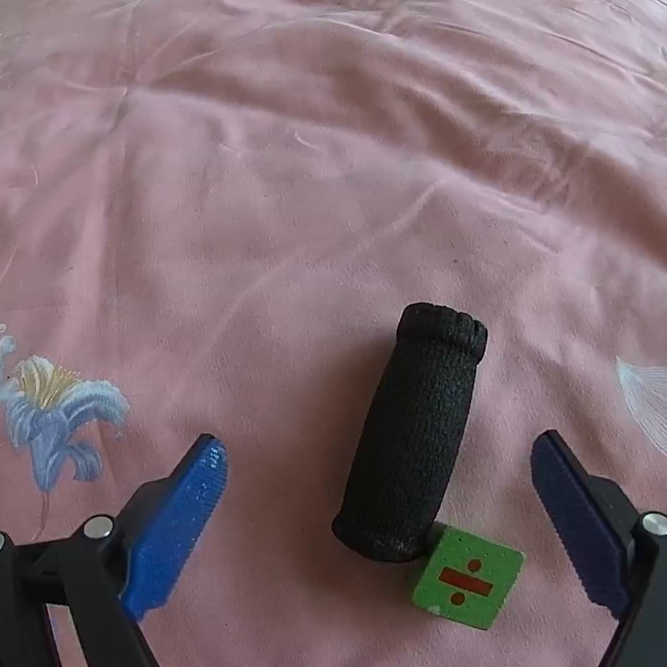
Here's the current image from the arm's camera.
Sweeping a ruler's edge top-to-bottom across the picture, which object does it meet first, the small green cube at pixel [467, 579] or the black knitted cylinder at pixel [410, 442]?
the black knitted cylinder
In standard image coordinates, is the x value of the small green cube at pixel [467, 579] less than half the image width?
no
